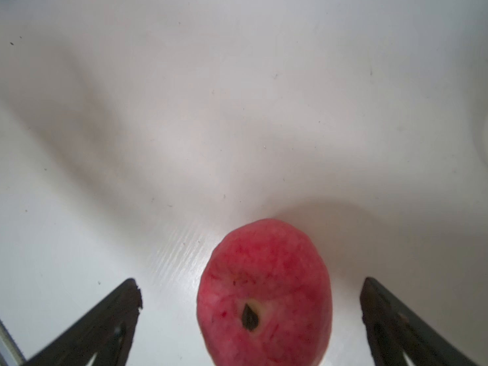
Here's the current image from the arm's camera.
Prompt: Is the bare red apple near [265, 298] less than 19mm away from the gripper tips or not?
Response: yes

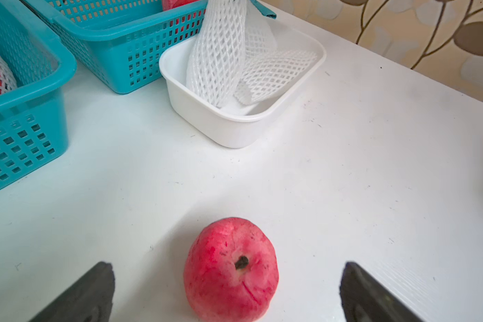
Prompt: Is the bare red apple near [230, 273] less than 100mm away from the gripper tips or not?
Response: yes

